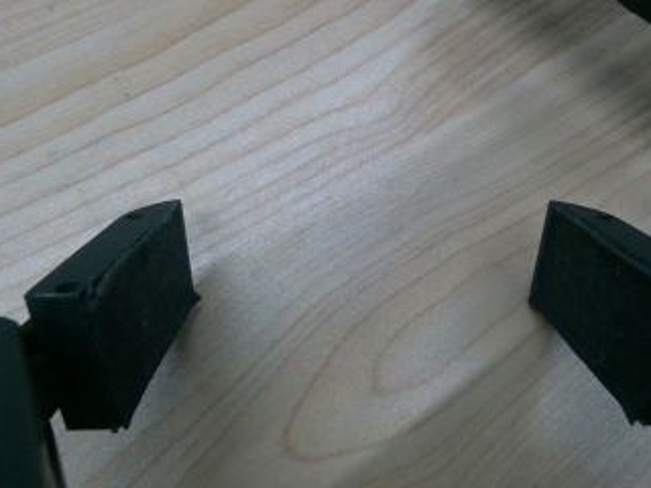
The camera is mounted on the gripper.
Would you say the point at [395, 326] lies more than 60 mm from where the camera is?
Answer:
Yes
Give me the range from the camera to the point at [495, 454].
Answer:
Approximately 102 mm
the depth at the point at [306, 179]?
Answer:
Approximately 128 mm
